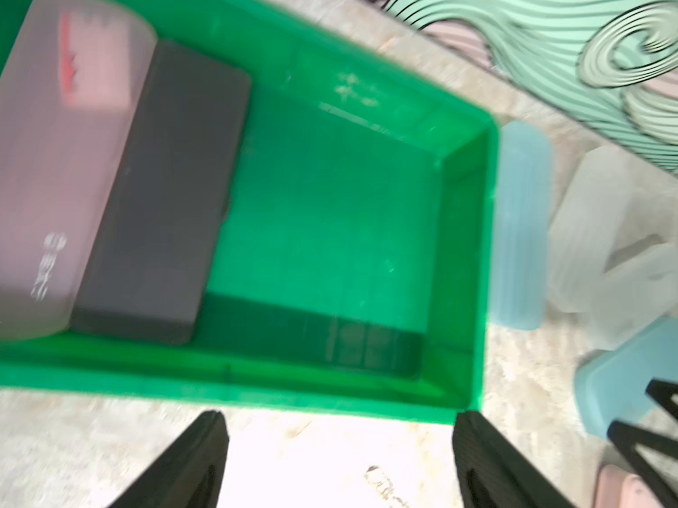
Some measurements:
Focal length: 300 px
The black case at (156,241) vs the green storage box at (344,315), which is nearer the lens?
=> black case
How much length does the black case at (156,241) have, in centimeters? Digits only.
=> 19.1
